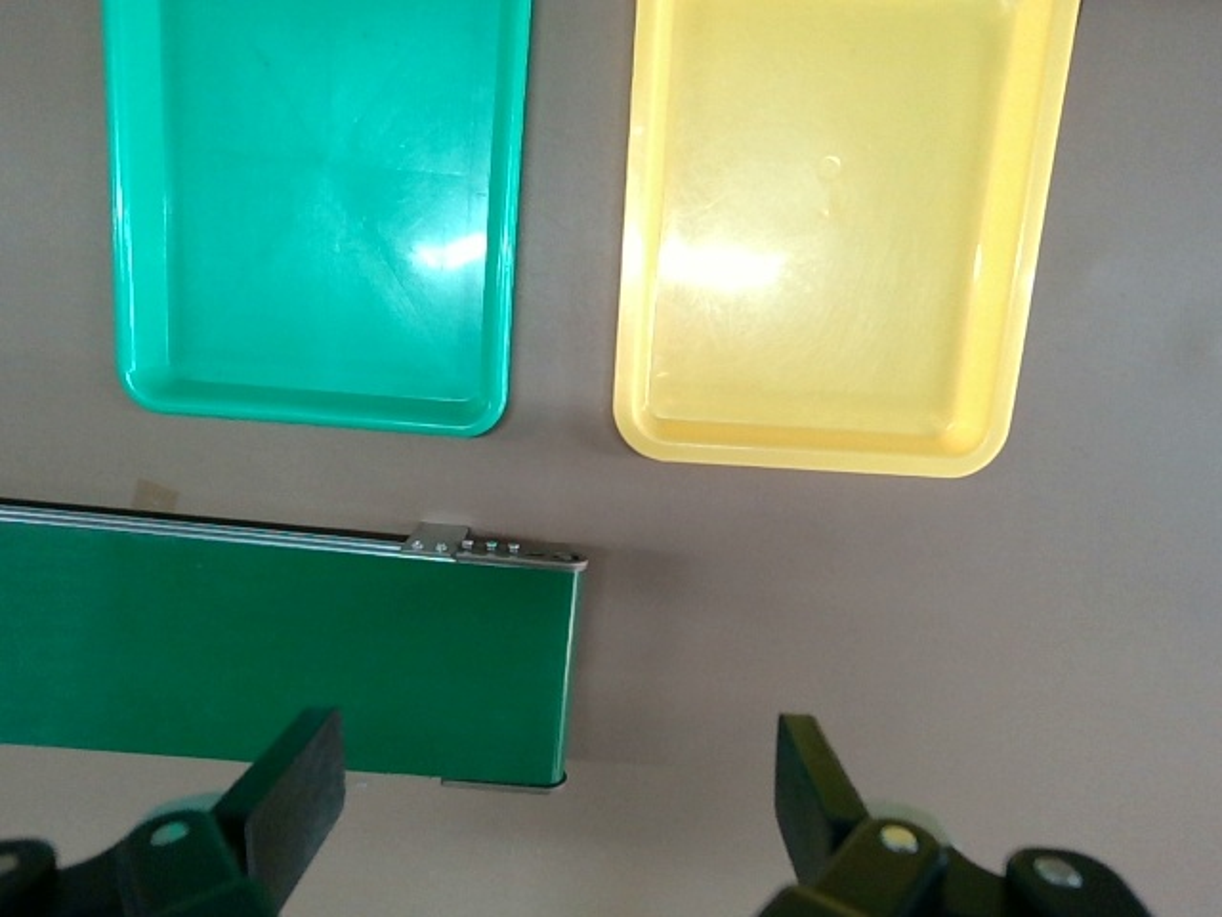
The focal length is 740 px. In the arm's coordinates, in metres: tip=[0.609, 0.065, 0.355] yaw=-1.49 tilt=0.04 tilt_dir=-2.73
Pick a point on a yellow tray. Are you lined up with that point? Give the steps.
Yellow tray: pixel (842, 157)
Going straight down, the gripper lands at: (589, 470)
Offset right in the picture: about 0.168 m
Offset up in the picture: about 0.206 m
Picture right, in the arm's axes = (cos(yaw), sin(yaw)) = (cos(-1.49), sin(-1.49)) = (0.081, -0.997)
Picture up, in the arm's axes = (-sin(yaw), cos(yaw)) = (0.997, 0.081)
Move = offset right * picture right + offset up * picture up = 0.168 * (0.081, -0.997) + 0.206 * (0.997, 0.081) = (0.219, -0.151) m
New position = tip + move = (0.609, 0.065) + (0.219, -0.151) = (0.828, -0.086) m
Length of the move = sqrt(0.219^2 + (-0.151)^2) = 0.266 m
Lined up (within 0.02 m)? 0.266 >= 0.02, so no
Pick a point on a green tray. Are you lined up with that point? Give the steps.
Green tray: pixel (316, 153)
Going straight down, the gripper lands at: (589, 470)
Offset right in the picture: about -0.175 m
Offset up in the picture: about 0.211 m
Picture right, in the arm's axes = (cos(yaw), sin(yaw)) = (cos(-1.49), sin(-1.49)) = (0.081, -0.997)
Picture up, in the arm's axes = (-sin(yaw), cos(yaw)) = (0.997, 0.081)
Move = offset right * picture right + offset up * picture up = -0.175 * (0.081, -0.997) + 0.211 * (0.997, 0.081) = (0.196, 0.192) m
New position = tip + move = (0.609, 0.065) + (0.196, 0.192) = (0.805, 0.257) m
Length of the move = sqrt(0.196^2 + 0.192^2) = 0.274 m
Lined up (within 0.02 m)? 0.274 >= 0.02, so no
